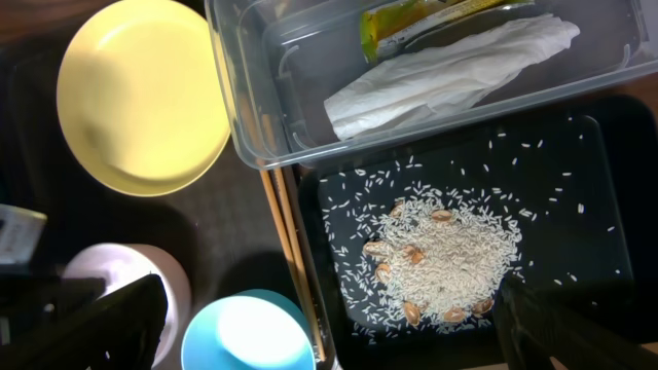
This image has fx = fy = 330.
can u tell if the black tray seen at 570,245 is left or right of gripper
right
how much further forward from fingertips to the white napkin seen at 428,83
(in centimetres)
20.5
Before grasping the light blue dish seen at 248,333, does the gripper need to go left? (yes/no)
yes
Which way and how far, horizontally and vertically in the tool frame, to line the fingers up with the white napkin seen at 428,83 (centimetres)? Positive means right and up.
(8.1, 3.3)
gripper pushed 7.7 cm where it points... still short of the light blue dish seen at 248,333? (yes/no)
yes
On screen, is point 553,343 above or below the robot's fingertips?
below
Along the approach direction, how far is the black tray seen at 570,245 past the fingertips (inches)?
6.6
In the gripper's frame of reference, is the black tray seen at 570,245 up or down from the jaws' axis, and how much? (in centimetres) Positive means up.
-9.5
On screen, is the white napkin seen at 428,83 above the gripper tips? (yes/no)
yes
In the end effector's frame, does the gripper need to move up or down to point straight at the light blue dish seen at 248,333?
down
